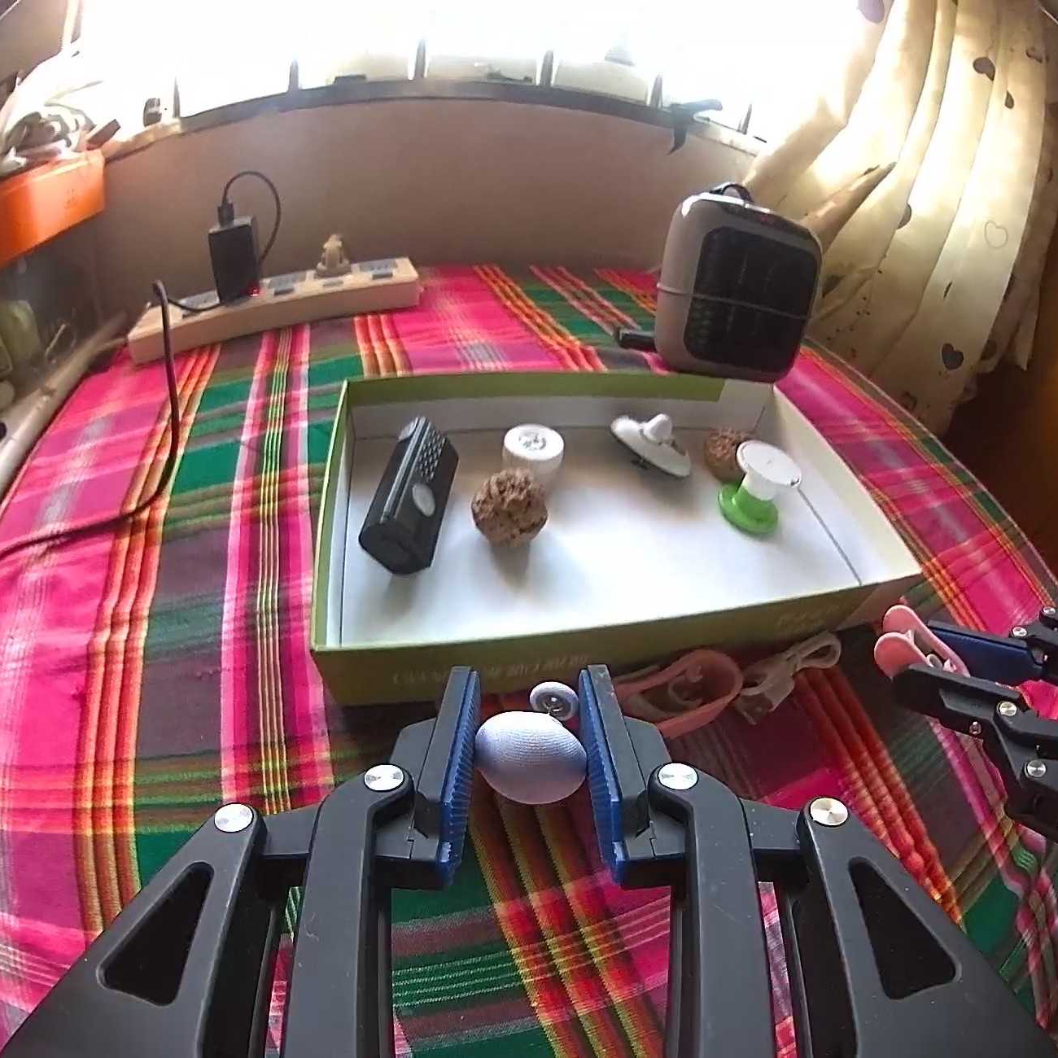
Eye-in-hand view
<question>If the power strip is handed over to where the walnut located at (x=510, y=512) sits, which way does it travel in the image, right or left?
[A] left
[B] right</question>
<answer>[B]</answer>
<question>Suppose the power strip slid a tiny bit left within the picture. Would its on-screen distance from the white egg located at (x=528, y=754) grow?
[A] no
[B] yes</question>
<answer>[B]</answer>
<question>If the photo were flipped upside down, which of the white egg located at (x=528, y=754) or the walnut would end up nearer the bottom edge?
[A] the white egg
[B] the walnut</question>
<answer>[B]</answer>
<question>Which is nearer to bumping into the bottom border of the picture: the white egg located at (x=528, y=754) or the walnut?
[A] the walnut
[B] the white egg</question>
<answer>[B]</answer>
